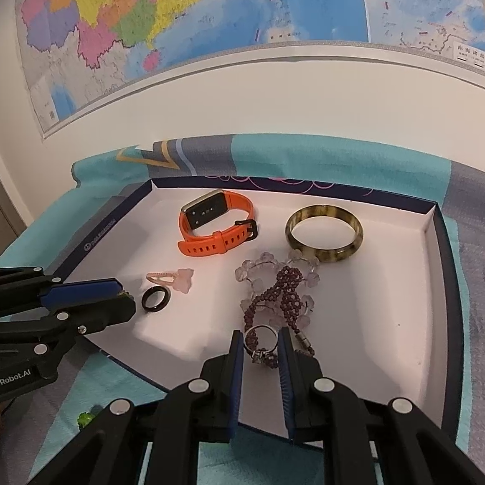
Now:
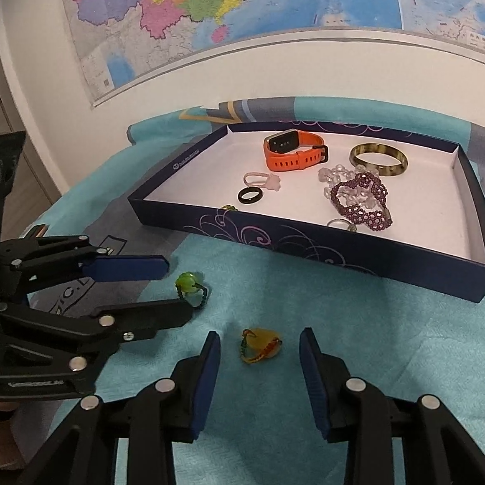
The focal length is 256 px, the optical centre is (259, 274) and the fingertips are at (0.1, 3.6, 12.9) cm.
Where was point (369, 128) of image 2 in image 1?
[315, 185]
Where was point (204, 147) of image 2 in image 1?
[121, 214]
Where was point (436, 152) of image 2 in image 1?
[405, 213]
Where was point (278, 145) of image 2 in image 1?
[198, 215]
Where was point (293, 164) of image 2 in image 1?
[209, 249]
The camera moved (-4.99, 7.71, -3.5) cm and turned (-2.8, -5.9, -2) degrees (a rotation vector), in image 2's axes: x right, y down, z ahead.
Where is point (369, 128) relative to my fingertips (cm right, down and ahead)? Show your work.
In image 1: (315, 185)
Lens distortion: too large to triangulate
Estimated depth ≈ 23.0 cm
Right of the camera ≈ 12.1 cm
Down from the camera ≈ -16.1 cm
Offset = (right, down, depth) - fingertips = (12.1, -16.1, 23.0) - (0.1, 3.6, 12.9) = (12.0, -19.7, 10.1) cm
Would closing now pinch that exact spot? no
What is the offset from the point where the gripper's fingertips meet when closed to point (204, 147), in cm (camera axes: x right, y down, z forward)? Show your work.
In image 1: (121, 214)
Lens distortion: too large to triangulate
Estimated depth ≈ 28.7 cm
Right of the camera ≈ -6.9 cm
Down from the camera ≈ -15.9 cm
Offset = (right, down, depth) - fingertips = (-6.9, -15.9, 28.7) - (0.1, 3.6, 12.9) = (-7.0, -19.5, 15.8) cm
Would closing now pinch that exact spot? no
